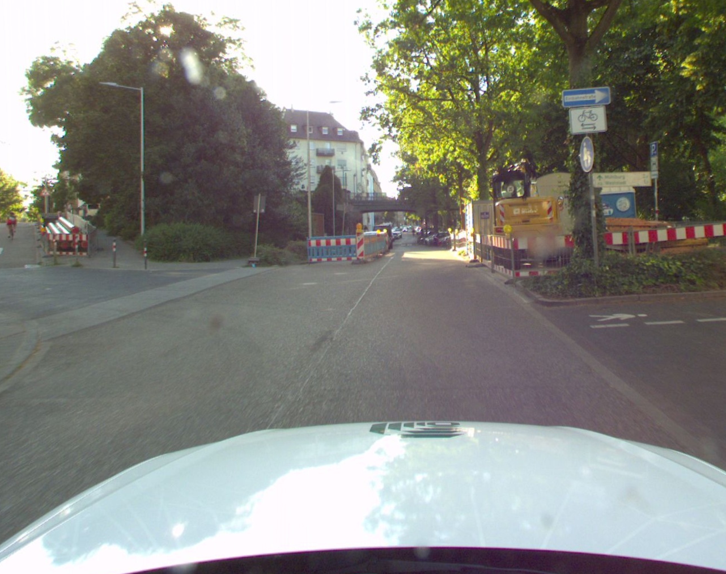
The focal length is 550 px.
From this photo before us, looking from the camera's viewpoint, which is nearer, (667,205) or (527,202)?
(527,202)

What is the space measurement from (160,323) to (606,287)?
288 inches

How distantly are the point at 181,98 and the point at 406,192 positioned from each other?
35.1m

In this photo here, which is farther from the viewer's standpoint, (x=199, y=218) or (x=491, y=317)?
(x=199, y=218)

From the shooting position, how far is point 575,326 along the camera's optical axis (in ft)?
23.7

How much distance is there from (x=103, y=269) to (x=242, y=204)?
9040mm

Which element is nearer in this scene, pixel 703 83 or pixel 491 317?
pixel 491 317

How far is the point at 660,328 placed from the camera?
6.78m

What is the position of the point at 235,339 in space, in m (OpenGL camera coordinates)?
(-1.67, -0.65, -7.63)

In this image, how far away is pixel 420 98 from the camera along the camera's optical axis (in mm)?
23076

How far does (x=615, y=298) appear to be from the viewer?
863cm

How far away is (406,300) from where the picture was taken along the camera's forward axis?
10324 millimetres

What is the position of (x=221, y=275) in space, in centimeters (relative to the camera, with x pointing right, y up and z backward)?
(-419, 42, -1707)

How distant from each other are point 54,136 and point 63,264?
7.44 meters

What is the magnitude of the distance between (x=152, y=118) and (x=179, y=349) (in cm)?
2117

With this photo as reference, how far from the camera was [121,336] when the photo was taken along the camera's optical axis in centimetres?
832

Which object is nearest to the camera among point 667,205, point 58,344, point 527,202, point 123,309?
point 58,344

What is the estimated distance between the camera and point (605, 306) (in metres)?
8.42

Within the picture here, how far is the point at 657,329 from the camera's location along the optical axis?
6.71 meters

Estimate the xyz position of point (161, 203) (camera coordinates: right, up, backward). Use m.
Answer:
(-9.00, 3.81, -25.29)

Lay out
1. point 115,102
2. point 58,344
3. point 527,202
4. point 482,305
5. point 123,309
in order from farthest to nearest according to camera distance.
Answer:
point 115,102 > point 527,202 > point 123,309 > point 482,305 > point 58,344

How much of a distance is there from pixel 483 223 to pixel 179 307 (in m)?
12.8

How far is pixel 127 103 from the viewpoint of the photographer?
82.9 feet
